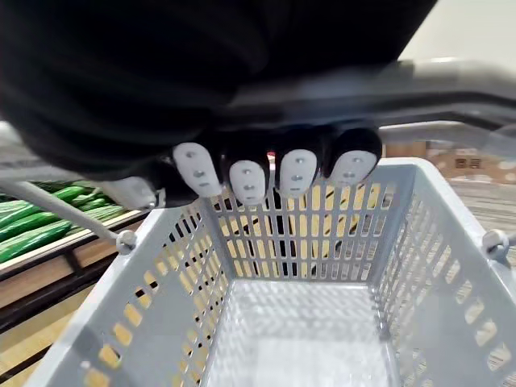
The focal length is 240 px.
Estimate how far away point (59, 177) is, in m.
0.08
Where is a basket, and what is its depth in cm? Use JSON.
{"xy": [366, 284], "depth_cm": 34.0}
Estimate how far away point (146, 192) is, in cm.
8.8
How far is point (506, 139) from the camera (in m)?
0.07
